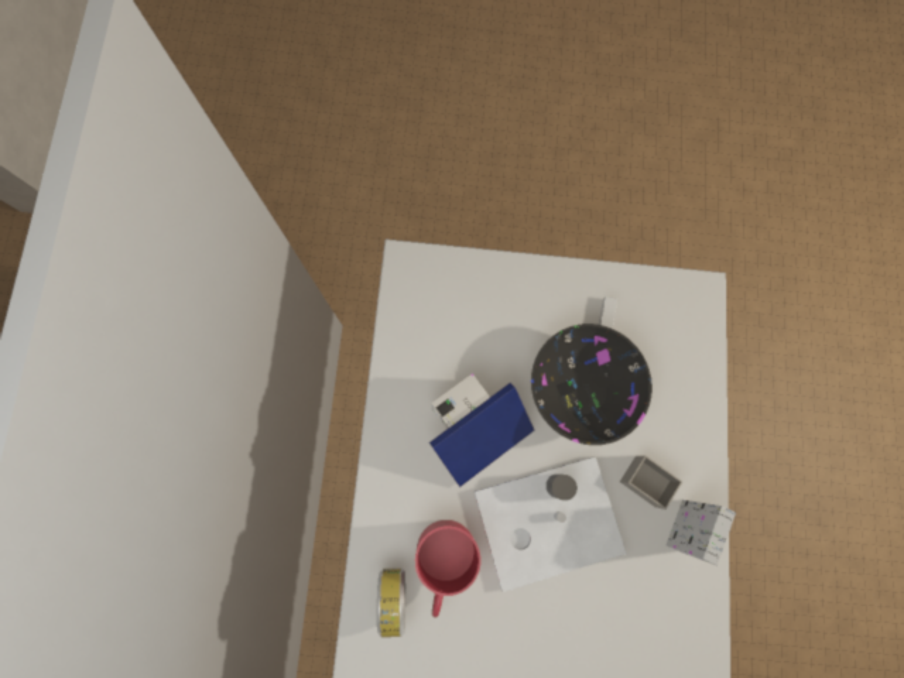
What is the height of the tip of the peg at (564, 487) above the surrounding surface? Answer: 4 cm
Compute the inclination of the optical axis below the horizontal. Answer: 78 deg
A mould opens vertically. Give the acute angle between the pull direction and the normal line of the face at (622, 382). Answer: 46 deg
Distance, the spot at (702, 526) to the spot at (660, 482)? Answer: 10 cm
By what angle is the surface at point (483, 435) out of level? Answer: 49 deg
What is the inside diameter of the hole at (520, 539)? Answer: 3 cm
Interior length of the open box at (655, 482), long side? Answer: 6 cm
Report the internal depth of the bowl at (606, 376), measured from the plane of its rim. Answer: 6 cm
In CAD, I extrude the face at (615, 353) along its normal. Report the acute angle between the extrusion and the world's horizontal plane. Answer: 39 deg
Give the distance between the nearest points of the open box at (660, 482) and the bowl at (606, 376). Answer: 4 cm
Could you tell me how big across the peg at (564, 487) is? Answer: 4 cm
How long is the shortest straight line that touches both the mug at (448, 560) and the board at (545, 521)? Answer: 2 cm
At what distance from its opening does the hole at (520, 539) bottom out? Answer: 1 cm
